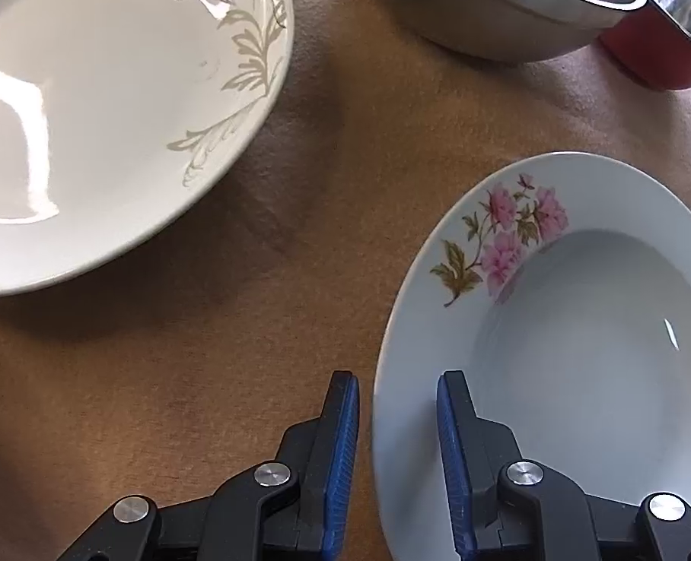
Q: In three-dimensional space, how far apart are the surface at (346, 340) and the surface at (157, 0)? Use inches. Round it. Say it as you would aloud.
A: Six inches.
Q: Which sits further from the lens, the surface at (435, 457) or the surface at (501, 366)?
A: The surface at (501, 366).
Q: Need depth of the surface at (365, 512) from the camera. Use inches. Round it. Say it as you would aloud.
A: Five inches.
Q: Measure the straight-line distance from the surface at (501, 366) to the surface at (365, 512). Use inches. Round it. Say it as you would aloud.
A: Three inches.
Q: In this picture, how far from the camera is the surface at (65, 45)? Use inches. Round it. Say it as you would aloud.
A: Six inches.
